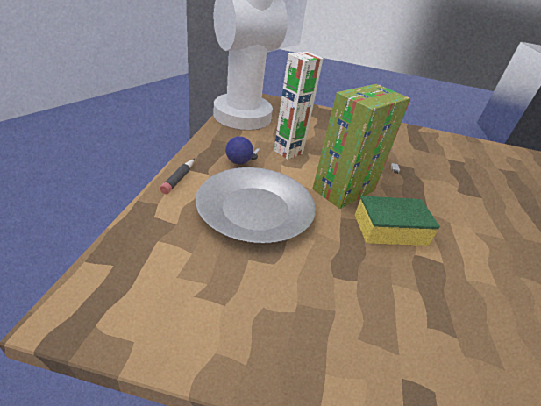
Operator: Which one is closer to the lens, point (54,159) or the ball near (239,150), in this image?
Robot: the ball near (239,150)
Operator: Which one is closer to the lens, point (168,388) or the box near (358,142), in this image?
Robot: point (168,388)
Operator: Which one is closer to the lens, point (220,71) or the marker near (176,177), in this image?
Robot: the marker near (176,177)
